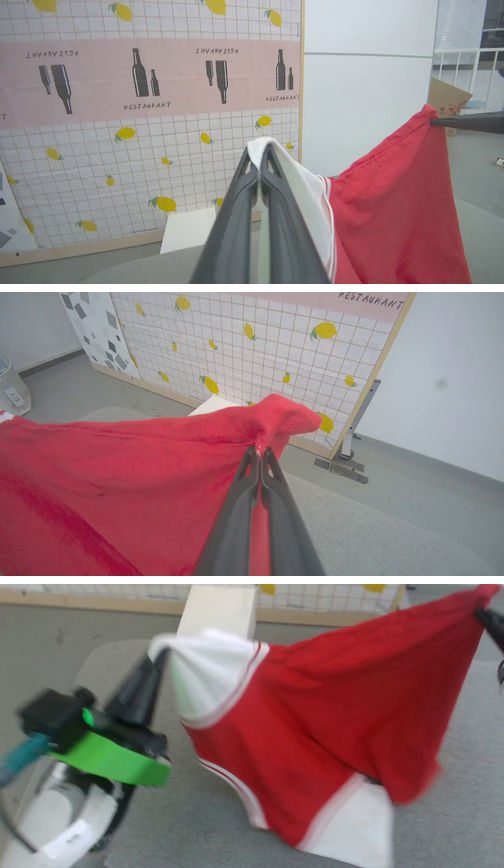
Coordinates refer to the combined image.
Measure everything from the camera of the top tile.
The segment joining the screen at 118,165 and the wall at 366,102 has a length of 145 centimetres.
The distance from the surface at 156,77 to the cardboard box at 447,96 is 298 centimetres.
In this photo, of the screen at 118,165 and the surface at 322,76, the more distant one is the surface at 322,76.
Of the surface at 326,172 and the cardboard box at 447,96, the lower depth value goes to the surface at 326,172.
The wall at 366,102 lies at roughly 126 centimetres from the camera.
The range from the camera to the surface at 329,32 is 109 centimetres.
